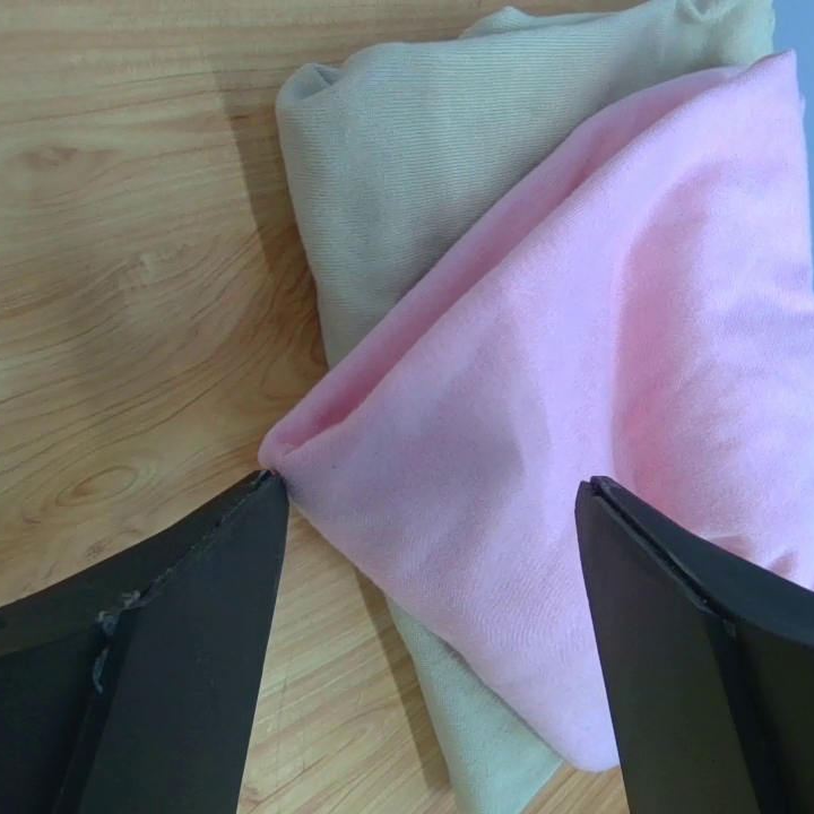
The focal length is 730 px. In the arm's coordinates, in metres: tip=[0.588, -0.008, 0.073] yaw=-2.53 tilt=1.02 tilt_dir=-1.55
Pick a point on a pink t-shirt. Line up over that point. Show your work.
Pink t-shirt: pixel (634, 423)
Spot straight below the gripper: (405, 483)
Gap right in the picture ≈ 0.073 m
Gap up in the picture ≈ 0.007 m
Picture right, in the arm's axes = (cos(yaw), sin(yaw)) = (cos(-2.53), sin(-2.53)) = (-0.819, -0.574)
Picture up, in the arm's axes = (-sin(yaw), cos(yaw)) = (0.574, -0.819)
Move = gap right × picture right + gap up × picture up = 0.073 × (-0.819, -0.574) + 0.007 × (0.574, -0.819) = (-0.056, -0.048) m
New position = tip + move = (0.588, -0.008) + (-0.056, -0.048) = (0.532, -0.056) m
Distance to move = √((-0.056)² + (-0.048)²) = 0.074 m
Lined up to begin with (within 0.02 m)? 0.074 ≥ 0.02, so no
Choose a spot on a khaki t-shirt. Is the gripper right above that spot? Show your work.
Khaki t-shirt: pixel (447, 154)
Spot straight below the gripper: (405, 483)
Gap right in the picture ≈ 0.019 m
Gap up in the picture ≈ 0.072 m
Picture right, in the arm's axes = (cos(yaw), sin(yaw)) = (cos(-2.53), sin(-2.53)) = (-0.819, -0.574)
Picture up, in the arm's axes = (-sin(yaw), cos(yaw)) = (0.574, -0.819)
Move = gap right × picture right + gap up × picture up = 0.019 × (-0.819, -0.574) + 0.072 × (0.574, -0.819) = (0.026, -0.070) m
New position = tip + move = (0.588, -0.008) + (0.026, -0.070) = (0.614, -0.078) m
Distance to move = √(0.026² + (-0.070)²) = 0.075 m
Lined up (within 0.02 m)? 0.075 ≥ 0.02, so no
